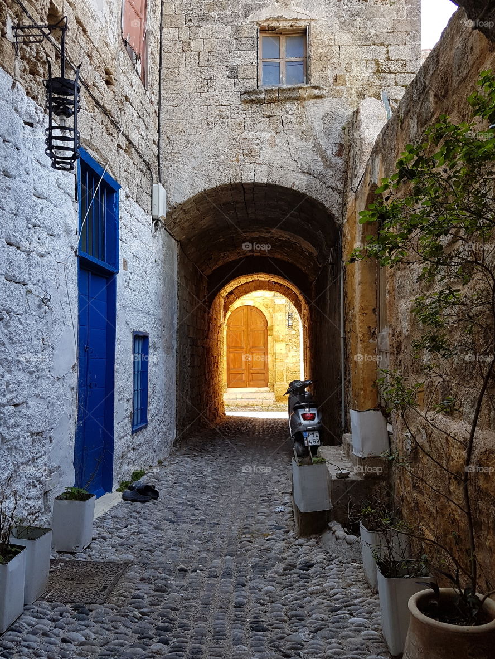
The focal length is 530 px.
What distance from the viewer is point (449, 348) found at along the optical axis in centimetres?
221

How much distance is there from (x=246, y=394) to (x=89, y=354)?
14.0 metres

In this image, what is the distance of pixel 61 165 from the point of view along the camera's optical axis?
4.06m

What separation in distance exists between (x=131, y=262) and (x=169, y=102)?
2.74 m

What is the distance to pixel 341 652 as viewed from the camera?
2.43m

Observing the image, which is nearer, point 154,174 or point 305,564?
point 305,564

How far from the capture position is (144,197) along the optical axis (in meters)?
6.52

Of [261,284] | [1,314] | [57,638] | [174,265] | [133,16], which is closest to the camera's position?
[57,638]

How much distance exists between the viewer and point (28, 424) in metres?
3.51

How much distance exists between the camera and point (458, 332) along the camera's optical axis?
2.45m

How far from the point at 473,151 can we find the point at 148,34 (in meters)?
6.34

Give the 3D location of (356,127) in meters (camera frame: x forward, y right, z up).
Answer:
(6.06, 1.24, 2.30)

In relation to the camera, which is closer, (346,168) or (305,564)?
(305,564)

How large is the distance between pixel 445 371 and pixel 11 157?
286 cm

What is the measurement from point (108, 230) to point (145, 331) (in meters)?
1.46

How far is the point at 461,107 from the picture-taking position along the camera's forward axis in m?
2.52

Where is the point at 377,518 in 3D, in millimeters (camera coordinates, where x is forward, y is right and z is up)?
(3119, 757, -1099)

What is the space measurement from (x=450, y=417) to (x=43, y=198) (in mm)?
3014

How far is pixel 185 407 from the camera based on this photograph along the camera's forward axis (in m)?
8.82

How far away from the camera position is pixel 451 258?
85.4 inches

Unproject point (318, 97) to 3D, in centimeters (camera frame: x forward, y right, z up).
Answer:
(708, 94, 309)

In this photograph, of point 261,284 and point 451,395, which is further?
point 261,284

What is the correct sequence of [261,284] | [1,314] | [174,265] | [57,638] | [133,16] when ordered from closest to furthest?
[57,638] < [1,314] < [133,16] < [174,265] < [261,284]
